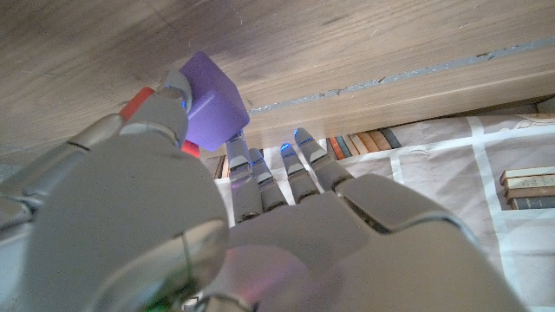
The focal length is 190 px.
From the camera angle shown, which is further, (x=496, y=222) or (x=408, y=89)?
(x=496, y=222)

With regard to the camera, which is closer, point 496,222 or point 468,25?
point 468,25

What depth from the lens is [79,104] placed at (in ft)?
0.90

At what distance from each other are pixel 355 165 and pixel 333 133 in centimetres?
9.6

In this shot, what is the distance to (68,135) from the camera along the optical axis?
38.2cm

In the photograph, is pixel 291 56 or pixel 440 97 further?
pixel 440 97

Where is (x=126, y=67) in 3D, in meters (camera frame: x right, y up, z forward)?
(-0.158, 0.092, 0.209)

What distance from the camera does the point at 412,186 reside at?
453 mm

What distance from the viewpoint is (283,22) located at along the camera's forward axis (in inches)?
6.71

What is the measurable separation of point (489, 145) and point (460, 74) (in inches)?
9.31

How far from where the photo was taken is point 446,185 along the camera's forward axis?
431 millimetres

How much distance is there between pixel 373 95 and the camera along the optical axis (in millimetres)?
317

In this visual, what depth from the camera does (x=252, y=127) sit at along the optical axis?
41.7 centimetres

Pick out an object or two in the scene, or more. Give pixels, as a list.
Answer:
- purple block (210, 103)

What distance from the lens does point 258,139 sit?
50.3 cm

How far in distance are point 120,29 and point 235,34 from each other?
0.10 metres

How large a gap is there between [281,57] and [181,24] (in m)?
0.10

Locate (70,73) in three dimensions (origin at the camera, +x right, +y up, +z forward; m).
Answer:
(-0.220, 0.087, 0.212)
